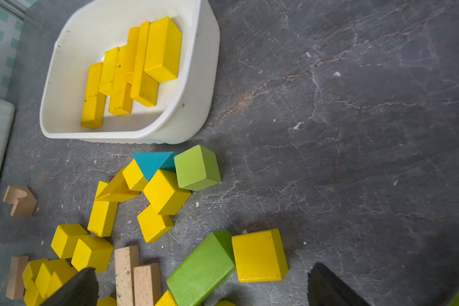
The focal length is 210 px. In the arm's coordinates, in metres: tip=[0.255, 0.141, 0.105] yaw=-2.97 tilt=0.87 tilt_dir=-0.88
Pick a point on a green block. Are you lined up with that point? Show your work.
Green block: pixel (207, 265)
Spot straight below the gripper: (248, 263)
Error right in the image ≈ -0.033 m
Error up in the image ≈ -0.004 m
Image right, in the arm's axes = (cos(yaw), sin(yaw)) = (cos(-2.97), sin(-2.97)) = (-0.985, -0.171)
Image up, in the arm's axes = (-sin(yaw), cos(yaw)) = (0.171, -0.985)
Move = error right × image right + error up × image up = -0.033 × (-0.985, -0.171) + (-0.004) × (0.171, -0.985) = (0.032, 0.010) m
Target = tip + move = (0.255, 0.141) + (0.032, 0.010) = (0.287, 0.151) m
Length of the move = √(0.032² + 0.010²) = 0.034 m
Lined up (within 0.02 m)? 0.034 ≥ 0.02, so no
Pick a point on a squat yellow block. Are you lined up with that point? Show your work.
Squat yellow block: pixel (260, 259)
Spot straight below the gripper: (248, 263)
Error right in the image ≈ 0.008 m
Error up in the image ≈ 0.003 m
Image right, in the arm's axes = (cos(yaw), sin(yaw)) = (cos(-2.97), sin(-2.97)) = (-0.985, -0.171)
Image up, in the arm's axes = (-sin(yaw), cos(yaw)) = (0.171, -0.985)
Move = error right × image right + error up × image up = 0.008 × (-0.985, -0.171) + 0.003 × (0.171, -0.985) = (-0.007, -0.004) m
Target = tip + move = (0.255, 0.141) + (-0.007, -0.004) = (0.248, 0.137) m
Length of the move = √((-0.007)² + (-0.004)²) = 0.008 m
Lined up (within 0.02 m)? 0.008 < 0.02, so yes
